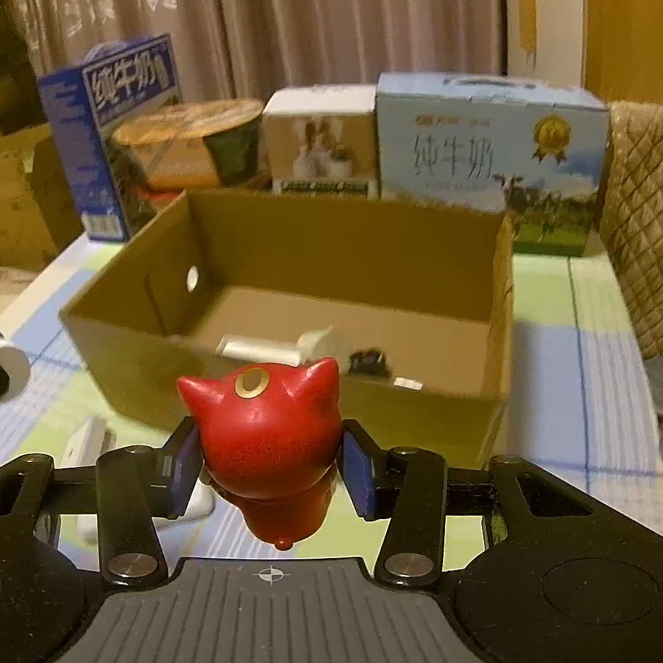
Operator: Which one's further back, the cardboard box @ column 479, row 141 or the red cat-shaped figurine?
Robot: Farther: the cardboard box
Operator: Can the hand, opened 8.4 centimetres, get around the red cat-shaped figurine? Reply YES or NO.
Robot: YES
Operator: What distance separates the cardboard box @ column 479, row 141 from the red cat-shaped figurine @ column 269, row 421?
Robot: It comes to 45.9 centimetres.
